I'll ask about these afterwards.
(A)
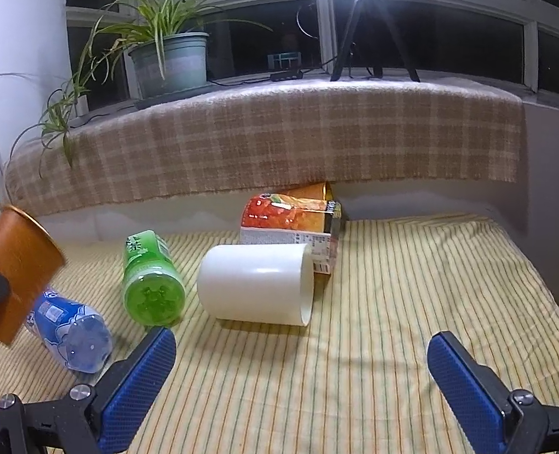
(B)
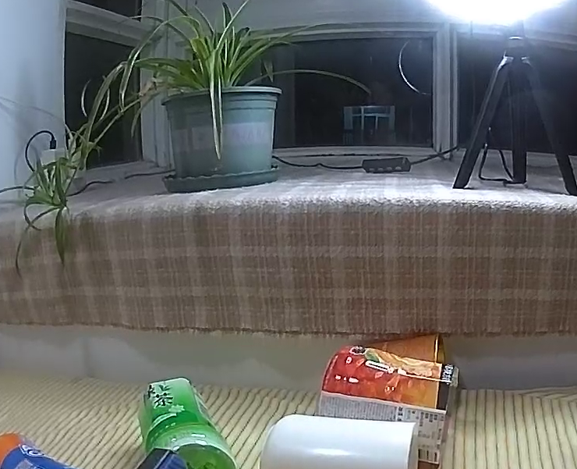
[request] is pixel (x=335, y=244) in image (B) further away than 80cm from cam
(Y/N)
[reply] N
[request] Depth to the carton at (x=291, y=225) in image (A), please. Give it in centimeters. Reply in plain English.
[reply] 29.7cm, roughly.
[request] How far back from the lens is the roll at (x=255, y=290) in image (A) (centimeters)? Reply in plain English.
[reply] It's 24.3cm away.
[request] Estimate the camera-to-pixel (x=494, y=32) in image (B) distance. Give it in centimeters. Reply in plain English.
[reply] About 105.8cm from the camera.
